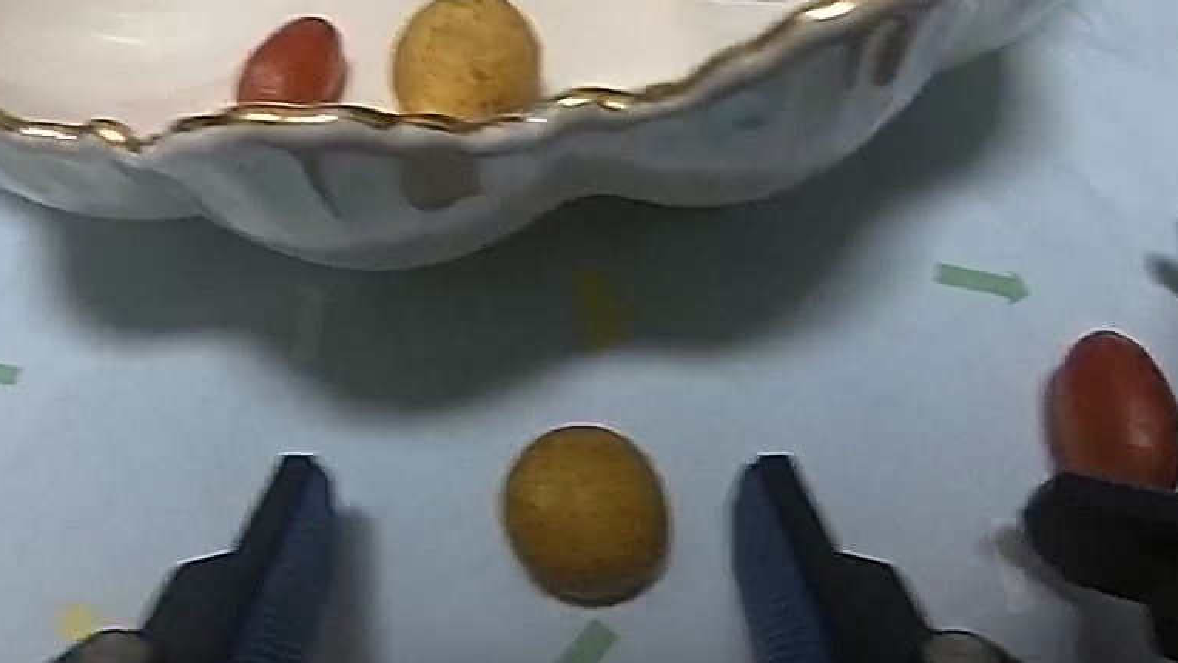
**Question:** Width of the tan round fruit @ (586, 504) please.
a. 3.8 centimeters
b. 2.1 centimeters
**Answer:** b.

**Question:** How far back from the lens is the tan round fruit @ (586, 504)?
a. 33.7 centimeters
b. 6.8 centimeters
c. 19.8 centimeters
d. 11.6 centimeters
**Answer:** d.

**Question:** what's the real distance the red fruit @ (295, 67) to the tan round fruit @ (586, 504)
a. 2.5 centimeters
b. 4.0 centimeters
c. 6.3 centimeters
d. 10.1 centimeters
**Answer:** d.

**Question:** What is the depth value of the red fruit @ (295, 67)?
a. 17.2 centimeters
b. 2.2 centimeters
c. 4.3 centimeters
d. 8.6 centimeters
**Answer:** a.

